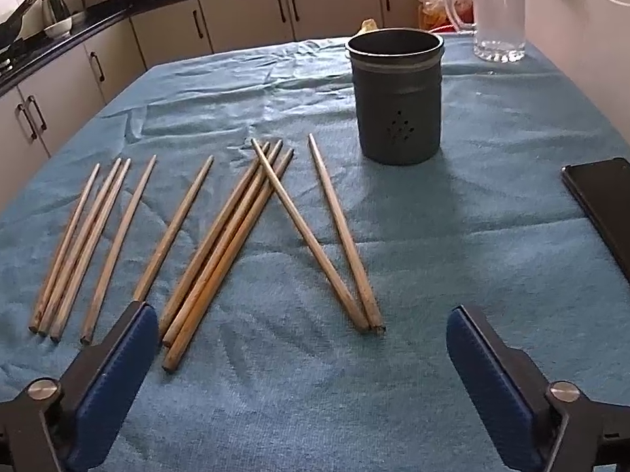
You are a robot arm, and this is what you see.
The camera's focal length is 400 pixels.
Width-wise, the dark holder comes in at 0.07 m.
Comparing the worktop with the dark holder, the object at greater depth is the dark holder.
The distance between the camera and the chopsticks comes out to 0.29 m.
